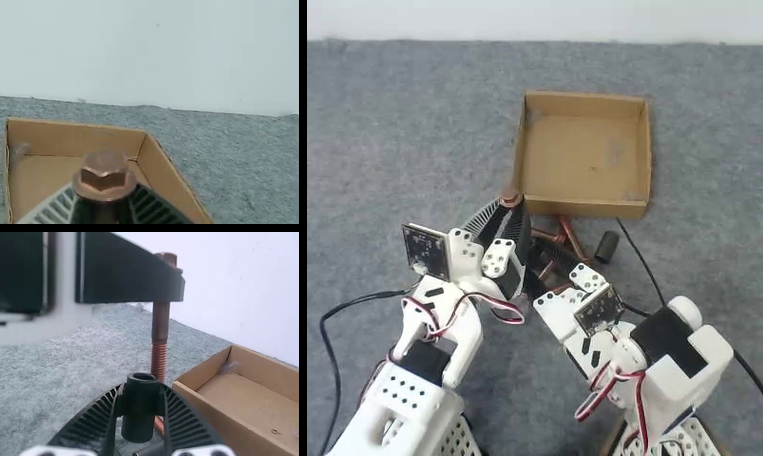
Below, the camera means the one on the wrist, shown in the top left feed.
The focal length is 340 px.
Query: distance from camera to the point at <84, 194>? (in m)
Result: 0.114
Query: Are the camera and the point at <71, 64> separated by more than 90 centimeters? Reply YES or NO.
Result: NO.
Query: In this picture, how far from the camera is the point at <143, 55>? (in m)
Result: 0.652
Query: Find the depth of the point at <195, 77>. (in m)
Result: 0.731
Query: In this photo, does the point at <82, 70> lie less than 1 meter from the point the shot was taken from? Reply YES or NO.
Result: YES.
